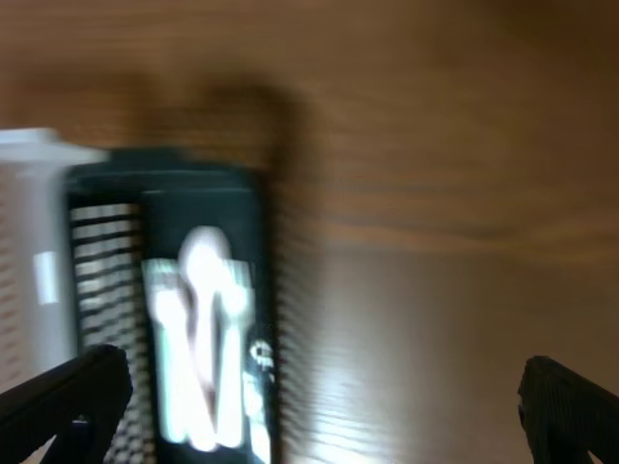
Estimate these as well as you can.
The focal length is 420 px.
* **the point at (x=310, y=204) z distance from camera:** 32.1 cm
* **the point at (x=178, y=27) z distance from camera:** 32.2 cm
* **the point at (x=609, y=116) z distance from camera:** 27.5 cm
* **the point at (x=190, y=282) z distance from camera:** 33.3 cm
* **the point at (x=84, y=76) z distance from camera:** 34.1 cm
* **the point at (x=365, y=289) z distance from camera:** 32.1 cm
